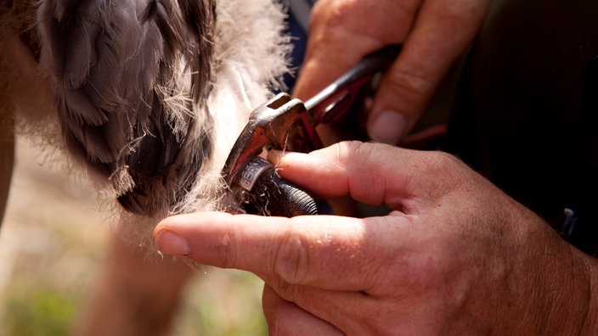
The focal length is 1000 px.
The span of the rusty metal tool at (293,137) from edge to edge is 4cm.
